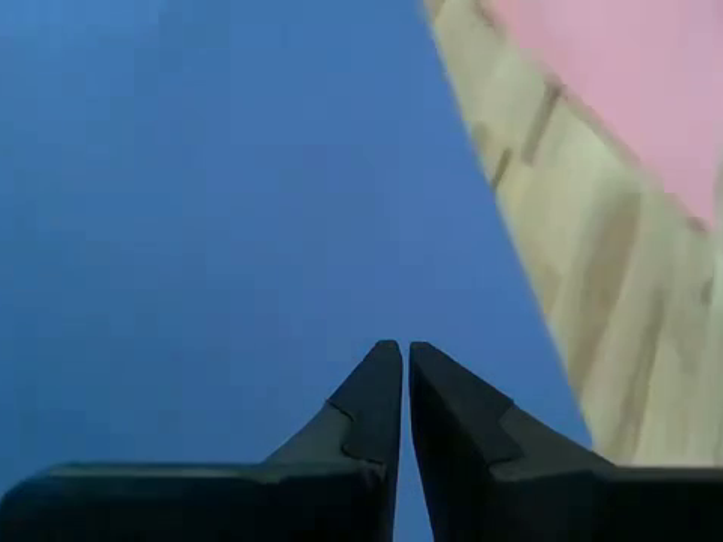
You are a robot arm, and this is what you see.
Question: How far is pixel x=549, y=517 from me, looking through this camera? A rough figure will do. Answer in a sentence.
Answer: The depth of pixel x=549, y=517 is 2 in.

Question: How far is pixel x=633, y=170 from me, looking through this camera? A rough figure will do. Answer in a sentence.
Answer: The depth of pixel x=633, y=170 is 12 in.

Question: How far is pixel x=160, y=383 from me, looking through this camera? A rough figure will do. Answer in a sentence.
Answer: The depth of pixel x=160, y=383 is 6 in.

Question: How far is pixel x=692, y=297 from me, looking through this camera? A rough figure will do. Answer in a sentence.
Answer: The depth of pixel x=692, y=297 is 12 in.

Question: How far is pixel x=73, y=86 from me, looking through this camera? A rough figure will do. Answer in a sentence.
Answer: The depth of pixel x=73, y=86 is 6 in.

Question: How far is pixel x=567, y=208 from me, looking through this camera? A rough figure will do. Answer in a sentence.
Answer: The depth of pixel x=567, y=208 is 10 in.

